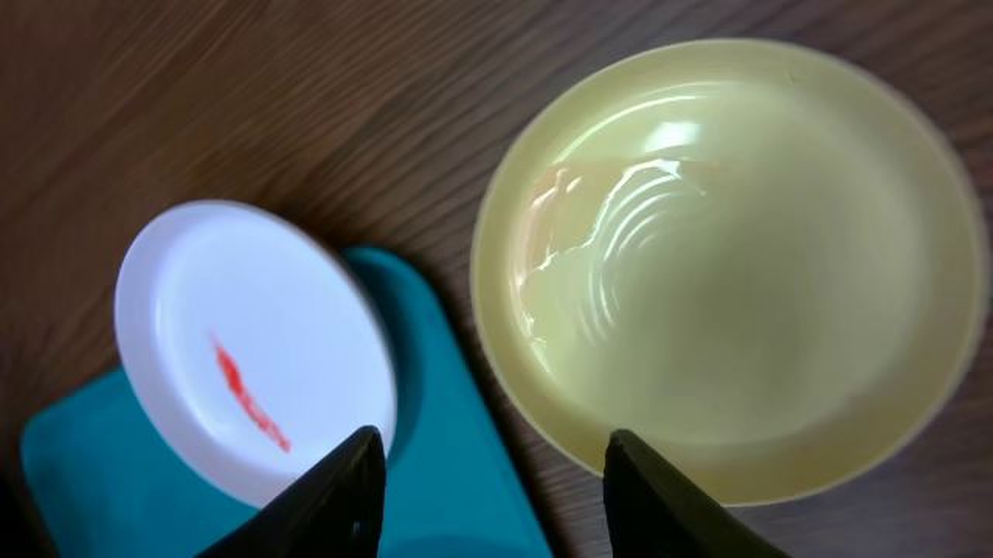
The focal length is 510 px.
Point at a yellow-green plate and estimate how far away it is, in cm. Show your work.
Location: (730, 265)
Opposite edges: (482, 205), (981, 331)
Span in the image = √((981 − 482)² + (331 − 205)²) = 515 px
Real span ≈ 20.2 cm
Depth = focal length × real span / span in the image = 510 × 20.2 / 515 = 20.0 cm
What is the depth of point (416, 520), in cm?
29.4
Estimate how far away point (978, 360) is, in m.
0.192
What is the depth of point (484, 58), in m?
0.242
